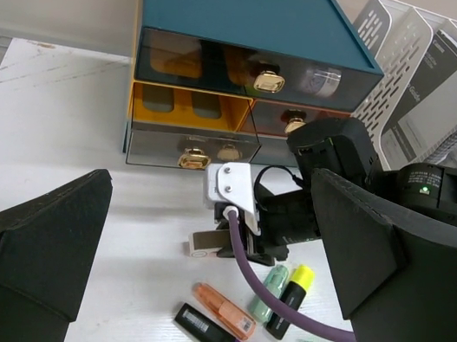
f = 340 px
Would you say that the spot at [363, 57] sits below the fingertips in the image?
no
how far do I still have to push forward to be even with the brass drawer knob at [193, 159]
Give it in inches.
6 in
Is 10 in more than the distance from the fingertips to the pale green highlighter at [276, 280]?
no
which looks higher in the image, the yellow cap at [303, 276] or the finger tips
the finger tips
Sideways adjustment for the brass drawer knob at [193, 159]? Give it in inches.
left 1 in
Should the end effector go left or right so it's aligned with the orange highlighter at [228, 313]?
right
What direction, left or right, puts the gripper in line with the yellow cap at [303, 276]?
right
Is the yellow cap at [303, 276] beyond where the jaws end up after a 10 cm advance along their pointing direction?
no
